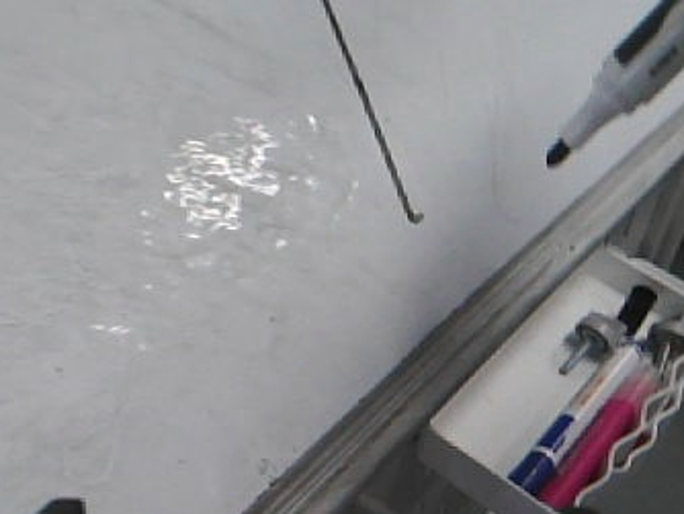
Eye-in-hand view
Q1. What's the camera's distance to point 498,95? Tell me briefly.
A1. Point 498,95 is at a depth of 384 millimetres.

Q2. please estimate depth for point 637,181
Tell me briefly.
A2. Judging by eye, point 637,181 is 435 millimetres from the camera.

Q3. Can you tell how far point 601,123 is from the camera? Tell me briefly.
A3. The camera sees point 601,123 at a depth of 250 millimetres.

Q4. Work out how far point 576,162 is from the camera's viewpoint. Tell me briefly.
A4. The distance between the lens and point 576,162 is 413 millimetres.

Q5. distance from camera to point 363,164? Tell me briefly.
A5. The image puts point 363,164 at a depth of 329 millimetres.

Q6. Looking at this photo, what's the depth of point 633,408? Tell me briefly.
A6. Along the camera's viewing axis, point 633,408 is 545 millimetres out.

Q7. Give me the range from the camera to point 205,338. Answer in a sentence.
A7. The estimated depth of point 205,338 from the camera is 276 millimetres.

